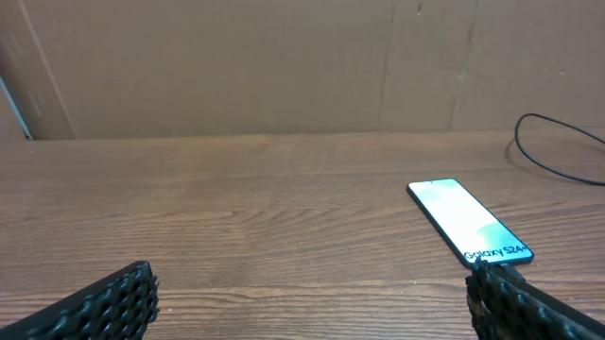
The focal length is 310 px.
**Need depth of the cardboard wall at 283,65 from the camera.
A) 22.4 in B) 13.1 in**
A

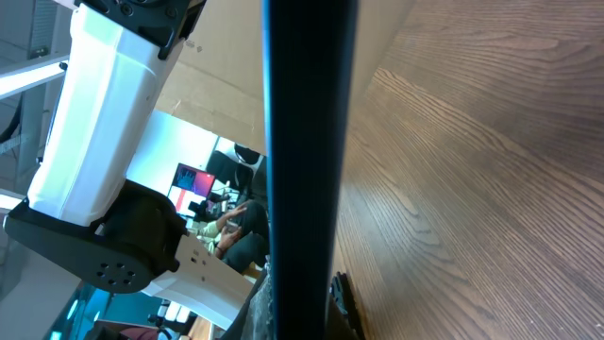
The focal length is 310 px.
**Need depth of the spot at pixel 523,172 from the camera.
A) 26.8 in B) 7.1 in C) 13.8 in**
C

